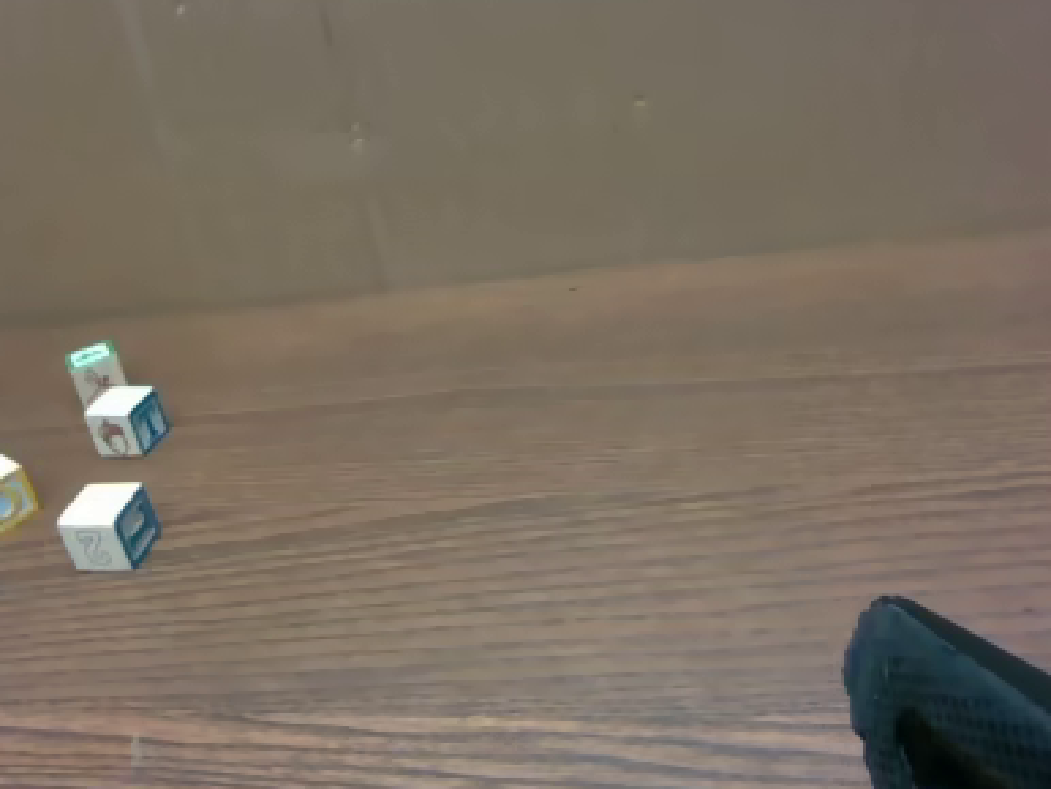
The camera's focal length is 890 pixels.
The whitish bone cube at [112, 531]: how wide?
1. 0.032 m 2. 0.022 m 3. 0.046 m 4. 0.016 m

3

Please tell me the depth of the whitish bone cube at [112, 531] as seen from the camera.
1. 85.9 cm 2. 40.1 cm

2

